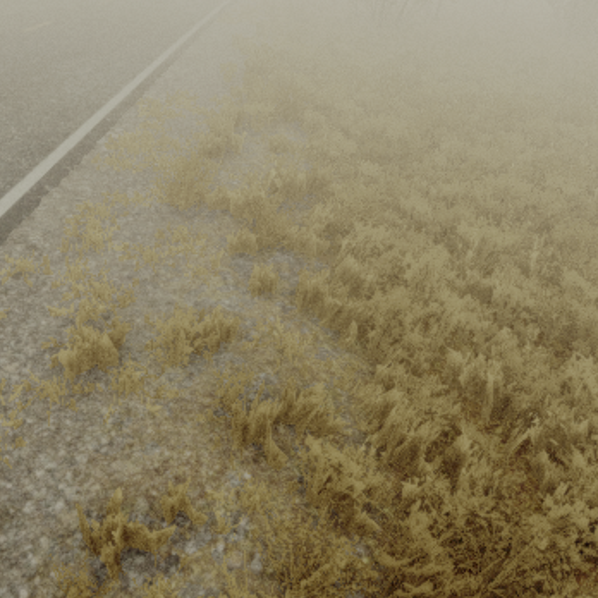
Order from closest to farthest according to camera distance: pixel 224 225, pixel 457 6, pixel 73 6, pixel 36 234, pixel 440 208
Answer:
pixel 36 234 → pixel 224 225 → pixel 440 208 → pixel 73 6 → pixel 457 6

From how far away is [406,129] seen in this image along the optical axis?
917 centimetres

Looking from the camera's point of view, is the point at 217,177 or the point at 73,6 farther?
the point at 73,6

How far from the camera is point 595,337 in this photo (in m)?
5.49

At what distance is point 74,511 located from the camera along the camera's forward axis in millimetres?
3429

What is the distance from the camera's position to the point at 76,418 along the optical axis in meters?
3.95

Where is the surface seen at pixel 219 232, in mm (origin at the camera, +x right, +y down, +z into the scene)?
(-945, -795, 6321)

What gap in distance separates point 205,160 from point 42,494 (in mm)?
5282

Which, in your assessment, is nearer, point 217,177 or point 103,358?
point 103,358

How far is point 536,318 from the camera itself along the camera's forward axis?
19.5ft

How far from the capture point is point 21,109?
8.12m

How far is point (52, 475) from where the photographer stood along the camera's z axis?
3.58 m

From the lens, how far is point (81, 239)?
577 cm

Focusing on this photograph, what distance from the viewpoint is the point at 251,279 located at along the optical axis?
528 centimetres

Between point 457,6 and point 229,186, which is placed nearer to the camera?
point 229,186

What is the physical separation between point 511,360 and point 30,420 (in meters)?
3.85

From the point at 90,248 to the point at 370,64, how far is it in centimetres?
1165

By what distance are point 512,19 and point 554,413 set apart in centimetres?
2689

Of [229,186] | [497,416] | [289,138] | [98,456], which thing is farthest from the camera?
[289,138]

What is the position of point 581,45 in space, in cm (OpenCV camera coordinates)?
(1166, -1059, 2251)

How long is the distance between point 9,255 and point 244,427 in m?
3.18

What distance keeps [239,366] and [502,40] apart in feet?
63.8

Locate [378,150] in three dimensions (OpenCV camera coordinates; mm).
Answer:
(1263, -2412, 8679)
